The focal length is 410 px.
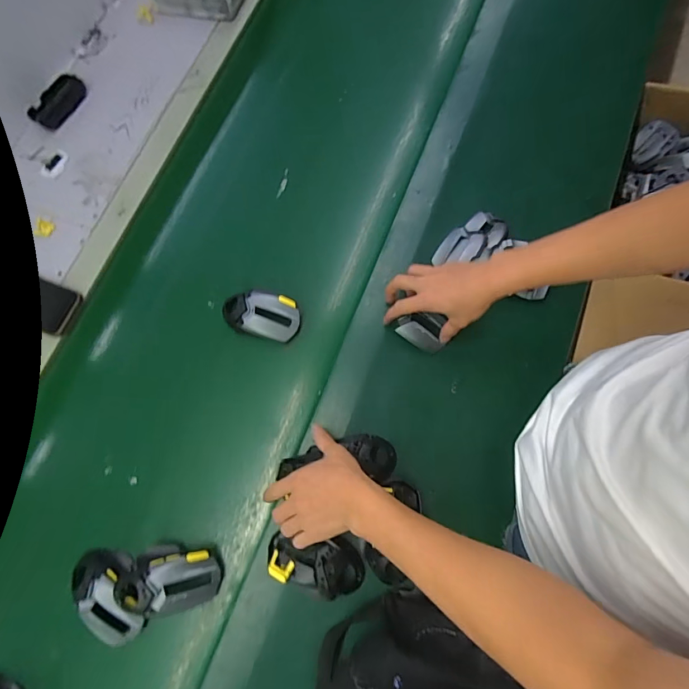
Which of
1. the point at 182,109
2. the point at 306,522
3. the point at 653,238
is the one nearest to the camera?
the point at 653,238

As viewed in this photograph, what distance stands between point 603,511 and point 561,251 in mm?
250

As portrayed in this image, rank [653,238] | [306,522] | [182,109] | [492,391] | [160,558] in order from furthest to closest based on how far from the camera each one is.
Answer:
[182,109], [492,391], [160,558], [306,522], [653,238]

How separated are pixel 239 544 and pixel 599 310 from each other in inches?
24.84

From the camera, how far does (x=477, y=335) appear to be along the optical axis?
59.1 centimetres

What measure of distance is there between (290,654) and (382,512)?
0.263 meters

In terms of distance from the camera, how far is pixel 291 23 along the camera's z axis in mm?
1000

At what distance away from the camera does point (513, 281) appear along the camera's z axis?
0.462 metres

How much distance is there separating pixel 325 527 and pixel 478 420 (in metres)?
0.261

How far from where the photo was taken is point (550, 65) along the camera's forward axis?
0.770m

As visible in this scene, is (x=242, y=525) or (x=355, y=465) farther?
(x=242, y=525)

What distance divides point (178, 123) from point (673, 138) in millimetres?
882

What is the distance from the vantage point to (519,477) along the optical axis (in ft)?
1.515

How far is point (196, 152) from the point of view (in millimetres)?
715

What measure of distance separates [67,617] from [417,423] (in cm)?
51.6

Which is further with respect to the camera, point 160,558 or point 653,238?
point 160,558

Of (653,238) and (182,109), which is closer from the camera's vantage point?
(653,238)

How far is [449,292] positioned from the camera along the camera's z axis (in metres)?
0.502

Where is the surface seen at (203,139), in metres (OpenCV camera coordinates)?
(-0.247, -0.359, 0.726)

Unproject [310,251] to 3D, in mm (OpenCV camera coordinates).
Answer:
(-72, -198, 886)

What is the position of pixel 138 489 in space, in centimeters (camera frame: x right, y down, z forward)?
(-28.2, 19.9, 56.7)

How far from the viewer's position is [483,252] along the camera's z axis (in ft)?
1.951

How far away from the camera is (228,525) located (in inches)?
21.48
